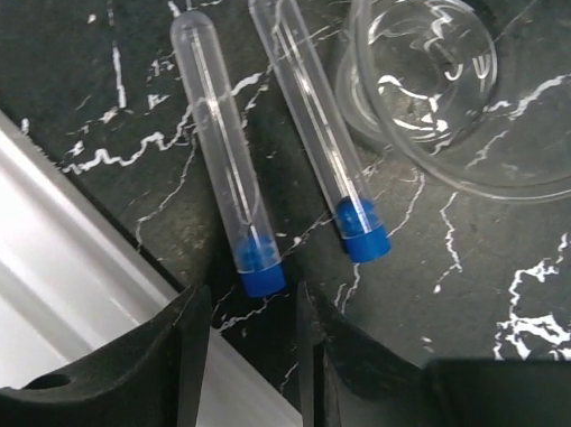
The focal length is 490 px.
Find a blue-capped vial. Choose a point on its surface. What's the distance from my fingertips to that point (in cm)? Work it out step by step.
Where the fingertips would meet: pixel (249, 293), depth: about 14.9 cm
Blue-capped vial: pixel (196, 48), depth: about 13.6 cm
Ahead = object depth - fingertip depth = 13.6 - 14.9 = -1.3 cm
Right of the fingertips: about -1.4 cm
Down from the fingertips: about -7.0 cm
Straight-line distance = sqrt(ahead^2 + right^2 + down^2) = sqrt((-1.3)^2 + (-1.4)^2 + (-7.0)^2) = 7.3 cm
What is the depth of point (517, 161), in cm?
14.6
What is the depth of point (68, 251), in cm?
14.9
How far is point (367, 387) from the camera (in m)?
0.067
